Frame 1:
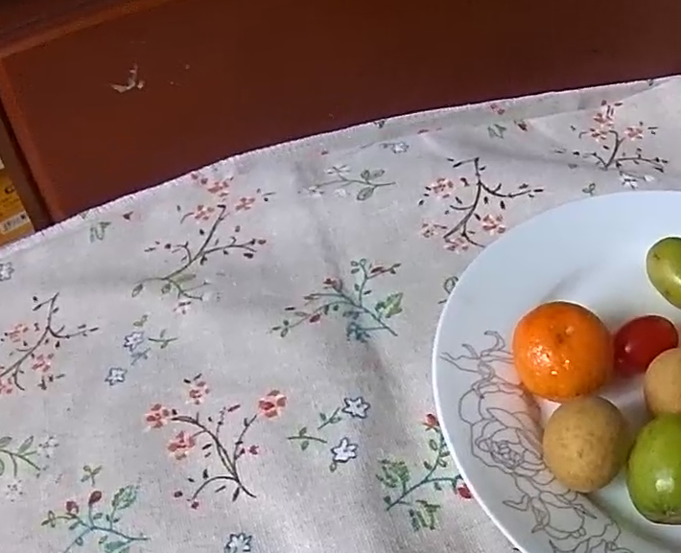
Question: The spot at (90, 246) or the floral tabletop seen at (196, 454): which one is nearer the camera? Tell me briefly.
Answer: The floral tabletop seen at (196, 454) is closer.

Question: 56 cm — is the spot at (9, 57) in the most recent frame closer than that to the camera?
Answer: Yes

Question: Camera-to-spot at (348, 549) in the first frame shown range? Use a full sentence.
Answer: The spot at (348, 549) in the first frame shown sits about 20.7 cm away.

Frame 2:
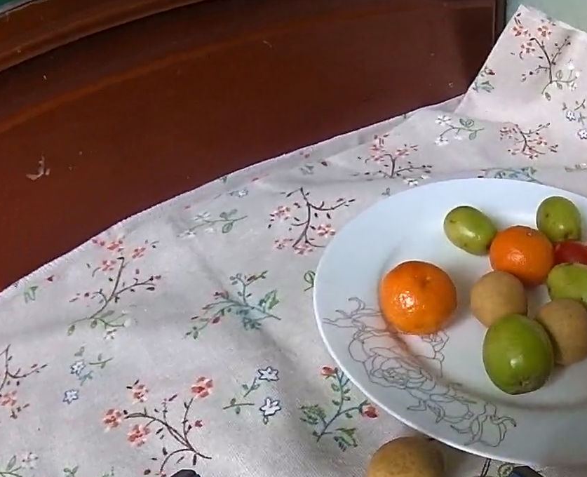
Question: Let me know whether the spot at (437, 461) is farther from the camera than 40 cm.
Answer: No

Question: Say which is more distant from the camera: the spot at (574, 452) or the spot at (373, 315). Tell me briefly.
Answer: Farther: the spot at (373, 315)

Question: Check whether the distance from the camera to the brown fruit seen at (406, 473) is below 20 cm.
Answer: Yes

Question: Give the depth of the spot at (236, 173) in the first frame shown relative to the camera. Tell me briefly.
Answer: 35.8 cm from the camera.

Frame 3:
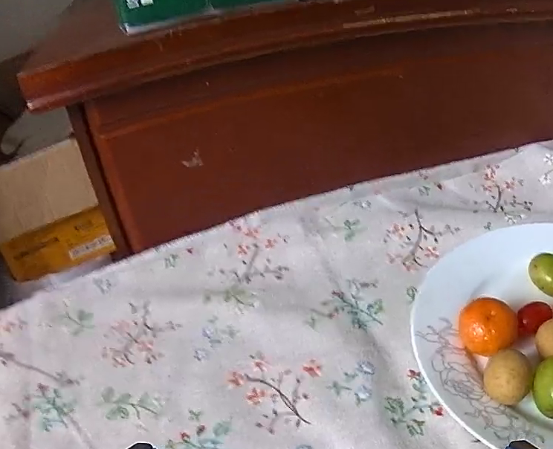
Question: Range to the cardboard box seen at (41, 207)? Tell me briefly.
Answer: 50.9 cm or so.

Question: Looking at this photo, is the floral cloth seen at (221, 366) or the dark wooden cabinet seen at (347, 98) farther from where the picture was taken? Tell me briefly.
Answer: I'd go with the dark wooden cabinet.

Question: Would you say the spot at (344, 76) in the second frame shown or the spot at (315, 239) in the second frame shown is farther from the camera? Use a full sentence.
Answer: That would be the spot at (344, 76) in the second frame shown.

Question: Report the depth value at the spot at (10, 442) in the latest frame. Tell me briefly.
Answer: Somewhere near 29.5 cm.

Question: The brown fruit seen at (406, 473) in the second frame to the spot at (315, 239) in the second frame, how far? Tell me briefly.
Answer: Best guess: 17.4 cm.

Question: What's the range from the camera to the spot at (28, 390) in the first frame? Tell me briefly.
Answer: About 28.3 cm from the camera.

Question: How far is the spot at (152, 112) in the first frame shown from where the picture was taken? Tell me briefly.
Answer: I'd estimate 33.5 cm.

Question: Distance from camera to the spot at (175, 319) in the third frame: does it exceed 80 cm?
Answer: No

